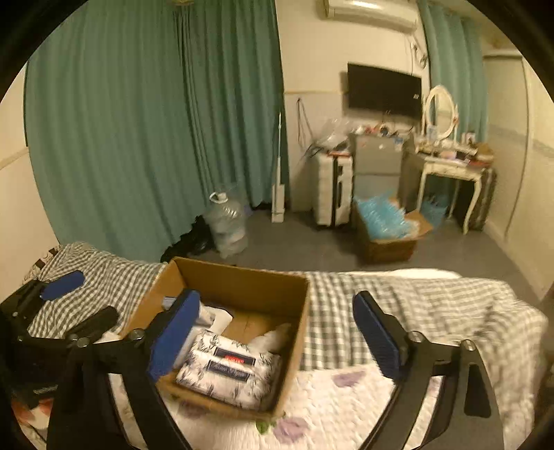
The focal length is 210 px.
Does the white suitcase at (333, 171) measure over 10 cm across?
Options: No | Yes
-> Yes
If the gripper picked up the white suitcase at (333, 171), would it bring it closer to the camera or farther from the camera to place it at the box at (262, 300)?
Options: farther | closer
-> closer
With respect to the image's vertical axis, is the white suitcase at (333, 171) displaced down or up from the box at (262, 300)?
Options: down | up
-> up
